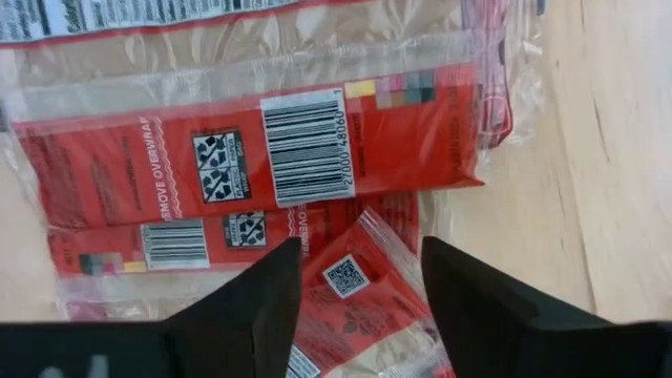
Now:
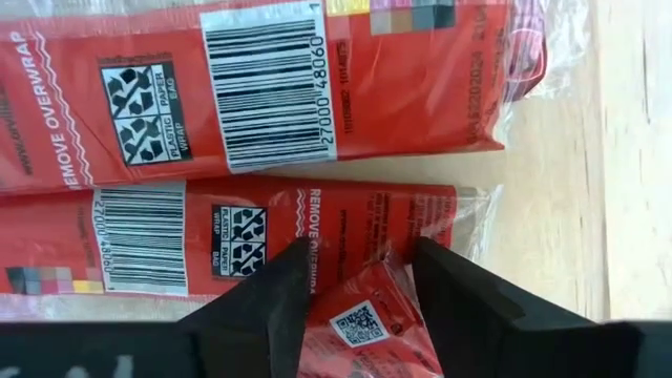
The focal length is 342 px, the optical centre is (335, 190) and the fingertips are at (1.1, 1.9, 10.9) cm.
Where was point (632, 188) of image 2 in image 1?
[603, 212]
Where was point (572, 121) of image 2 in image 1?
[543, 161]
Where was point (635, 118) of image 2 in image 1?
[597, 157]
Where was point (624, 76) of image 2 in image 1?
[580, 126]
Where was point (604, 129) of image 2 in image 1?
[572, 167]
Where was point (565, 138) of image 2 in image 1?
[539, 174]
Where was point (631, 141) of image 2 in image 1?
[596, 174]
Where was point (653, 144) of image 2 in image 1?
[616, 177]
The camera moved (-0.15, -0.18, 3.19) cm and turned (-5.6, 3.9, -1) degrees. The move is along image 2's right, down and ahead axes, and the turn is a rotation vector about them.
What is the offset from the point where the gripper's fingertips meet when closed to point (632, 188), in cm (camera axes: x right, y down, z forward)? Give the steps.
In image 1: (603, 212)
Lens distortion: small
With the camera's turn undone = (603, 212) rotated by (5.6, -3.9, 1) degrees = (567, 183)
Disparity in x = 567 − 632 = -65 px
Pixels from centre = 567 − 335 = 232 px
Depth = (focal length × move right − pixels from centre × move ahead) / disparity = (342 × (-0.15) − 232 × 3.19) / (-65) = (-51.3 − 740.08) / (-65) = -791.38 / (-65) = 12.2 cm
Right of the camera ≈ 10.8 cm
Down from the camera ≈ -0.1 cm
From the fingertips = (right, down, depth) − fingertips = (10.8, -0.1, 12.2) − (1.1, 1.9, 10.9) = (9.7, -2.0, 1.3) cm
Between the fingers? no
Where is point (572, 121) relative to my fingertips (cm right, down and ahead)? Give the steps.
In image 1: (543, 161)
Lens distortion: small
With the camera's turn undone = (543, 161) rotated by (5.6, -3.9, 1) degrees = (515, 132)
Disparity in x = 515 − 572 = -57 px
Pixels from centre = 515 − 335 = 180 px
Depth = (focal length × move right − pixels from centre × move ahead) / disparity = (342 × (-0.15) − 180 × 3.19) / (-57) = (-51.3 − 574.2) / (-57) = -625.5 / (-57) = 11.0 cm
Right of the camera ≈ 7.8 cm
Down from the camera ≈ -2.3 cm
From the fingertips = (right, down, depth) − fingertips = (7.8, -2.3, 11.0) − (1.1, 1.9, 10.9) = (6.7, -4.2, 0.1) cm
Between the fingers? no
